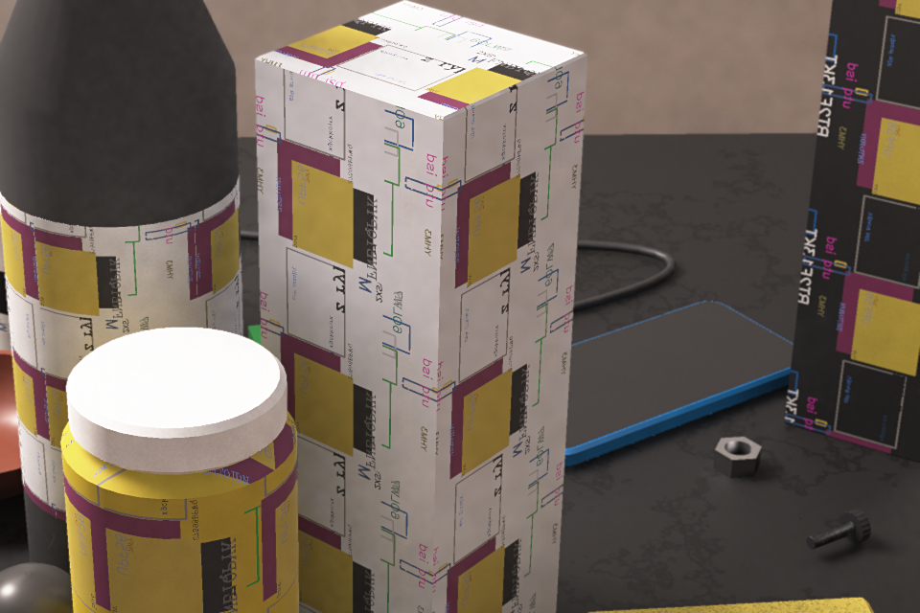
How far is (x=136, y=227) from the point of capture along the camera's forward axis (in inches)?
24.88

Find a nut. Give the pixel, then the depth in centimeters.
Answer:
(737,457), 79.2 centimeters

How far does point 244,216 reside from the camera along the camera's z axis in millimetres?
991

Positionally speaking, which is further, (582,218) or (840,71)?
(582,218)

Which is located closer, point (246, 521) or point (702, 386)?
point (246, 521)

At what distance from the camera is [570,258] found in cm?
64.6

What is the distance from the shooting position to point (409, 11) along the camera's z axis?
64.5 cm

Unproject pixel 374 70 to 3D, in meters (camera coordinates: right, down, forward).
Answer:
(-0.025, -0.068, 0.600)

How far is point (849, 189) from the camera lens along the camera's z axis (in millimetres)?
775

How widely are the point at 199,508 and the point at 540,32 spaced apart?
0.69 metres

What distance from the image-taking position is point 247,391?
0.58 m

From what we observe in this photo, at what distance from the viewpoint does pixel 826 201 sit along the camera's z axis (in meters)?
0.78

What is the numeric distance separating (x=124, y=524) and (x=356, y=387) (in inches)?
3.52

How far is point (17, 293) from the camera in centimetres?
65.8

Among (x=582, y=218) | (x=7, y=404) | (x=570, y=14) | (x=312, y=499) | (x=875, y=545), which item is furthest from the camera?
(x=570, y=14)

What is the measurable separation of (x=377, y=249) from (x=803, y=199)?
1.527ft

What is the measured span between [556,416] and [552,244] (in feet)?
0.21

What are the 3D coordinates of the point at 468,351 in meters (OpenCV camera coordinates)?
(0.002, 0.014, 0.616)
